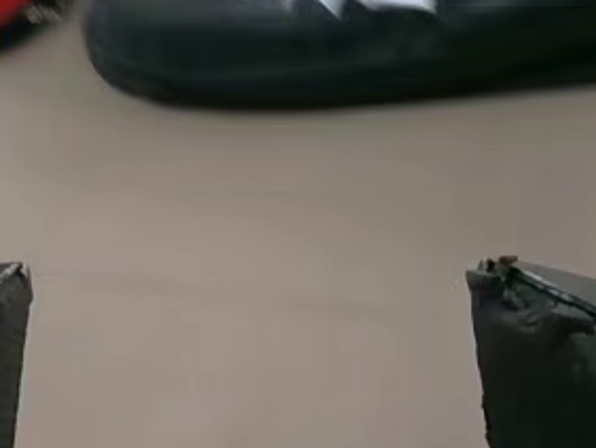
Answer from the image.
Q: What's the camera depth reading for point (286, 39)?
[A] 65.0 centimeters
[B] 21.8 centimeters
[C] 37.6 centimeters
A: C
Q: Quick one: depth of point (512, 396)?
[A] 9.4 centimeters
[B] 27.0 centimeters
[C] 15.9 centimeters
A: A
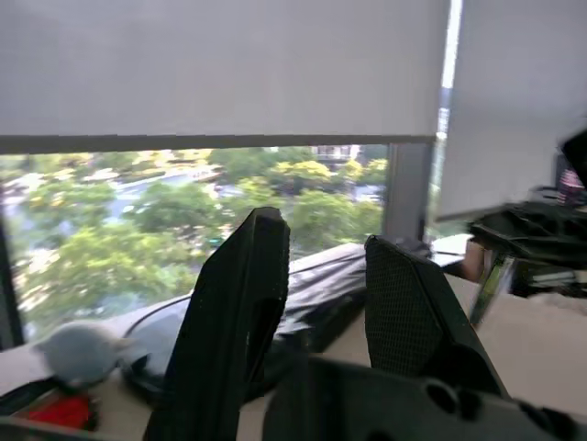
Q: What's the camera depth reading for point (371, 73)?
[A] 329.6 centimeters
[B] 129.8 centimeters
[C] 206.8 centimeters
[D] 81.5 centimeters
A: D
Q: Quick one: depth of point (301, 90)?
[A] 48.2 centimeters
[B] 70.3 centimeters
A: B
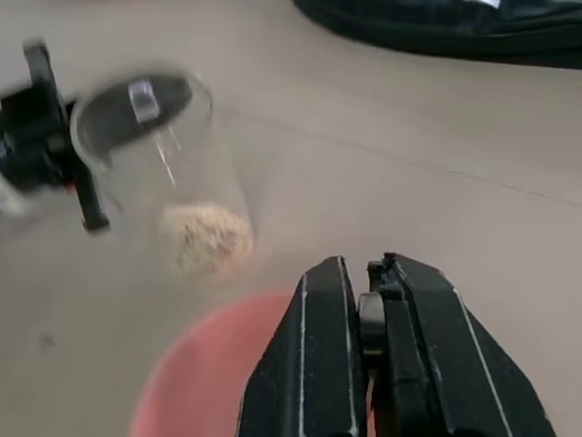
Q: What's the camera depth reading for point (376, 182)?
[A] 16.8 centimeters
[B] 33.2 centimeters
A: B
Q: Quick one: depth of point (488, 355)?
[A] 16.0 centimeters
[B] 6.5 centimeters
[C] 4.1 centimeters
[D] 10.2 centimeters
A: B
